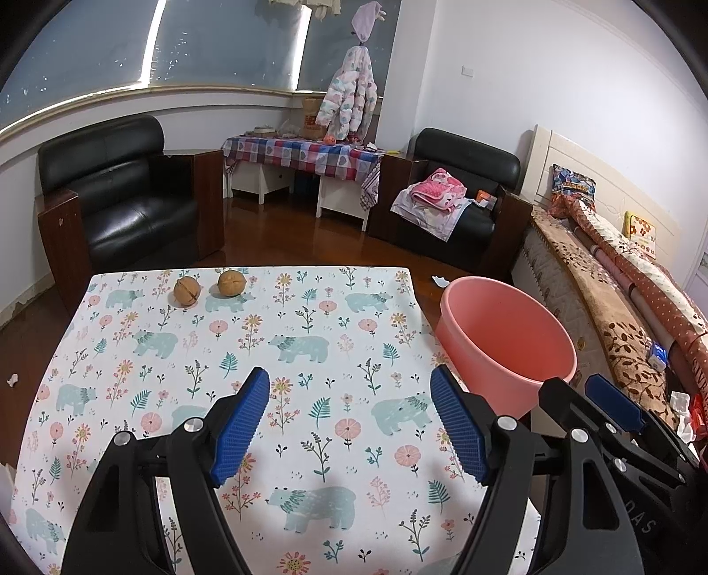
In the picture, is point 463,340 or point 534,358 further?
point 534,358

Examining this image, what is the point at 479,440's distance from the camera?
68 mm

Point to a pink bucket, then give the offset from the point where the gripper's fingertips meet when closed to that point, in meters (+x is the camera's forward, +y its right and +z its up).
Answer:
[509, 336], offset (0.291, 0.278, -0.030)

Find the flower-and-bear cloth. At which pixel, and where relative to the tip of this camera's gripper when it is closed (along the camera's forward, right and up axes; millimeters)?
(310, 319), offset (194, -49, 12)

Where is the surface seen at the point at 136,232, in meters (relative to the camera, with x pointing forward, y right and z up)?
(0.787, -0.829, 0.261)

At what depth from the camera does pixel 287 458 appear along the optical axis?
0.621 ft

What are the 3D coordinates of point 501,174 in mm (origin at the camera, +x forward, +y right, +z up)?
(1567, 1055, 885)

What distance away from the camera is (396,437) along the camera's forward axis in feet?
0.715

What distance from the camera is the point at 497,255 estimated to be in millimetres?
1392

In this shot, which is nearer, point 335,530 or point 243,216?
point 335,530

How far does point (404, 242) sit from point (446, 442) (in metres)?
1.503

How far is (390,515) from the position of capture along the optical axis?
159 millimetres

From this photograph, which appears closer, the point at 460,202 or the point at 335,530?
the point at 335,530

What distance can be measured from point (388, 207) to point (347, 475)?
5.100ft

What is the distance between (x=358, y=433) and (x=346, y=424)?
1.3 cm

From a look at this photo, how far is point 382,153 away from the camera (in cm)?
153.6

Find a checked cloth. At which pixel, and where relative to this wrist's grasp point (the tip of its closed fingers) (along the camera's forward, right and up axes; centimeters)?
(305, 155), offset (145.8, -29.8, 97.8)

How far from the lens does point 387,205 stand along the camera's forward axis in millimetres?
1552

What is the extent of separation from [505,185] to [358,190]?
105.9cm

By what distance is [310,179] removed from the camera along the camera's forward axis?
86.40 inches
